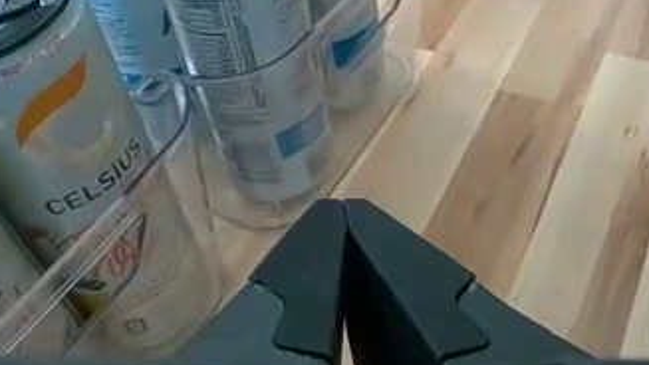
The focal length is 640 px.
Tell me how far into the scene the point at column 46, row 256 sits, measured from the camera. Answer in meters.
~0.217 m

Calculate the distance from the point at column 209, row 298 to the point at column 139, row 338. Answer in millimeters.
~34 mm

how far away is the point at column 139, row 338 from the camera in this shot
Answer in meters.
~0.266 m

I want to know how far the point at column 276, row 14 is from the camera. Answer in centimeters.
~24.4 cm

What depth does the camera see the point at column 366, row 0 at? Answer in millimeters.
~286 mm

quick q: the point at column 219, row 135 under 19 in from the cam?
yes

